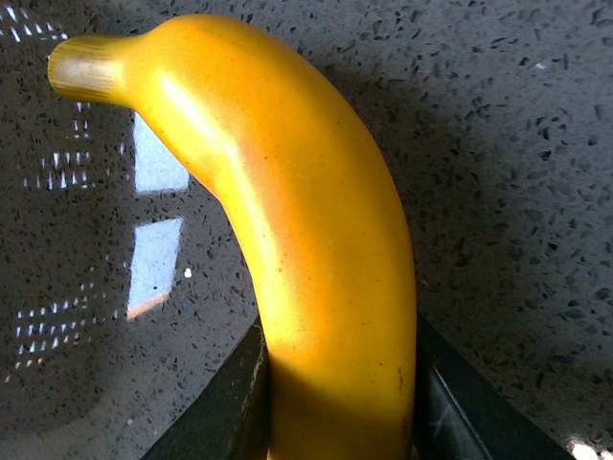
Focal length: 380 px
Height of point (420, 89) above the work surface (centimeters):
0.0
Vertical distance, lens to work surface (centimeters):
10.7
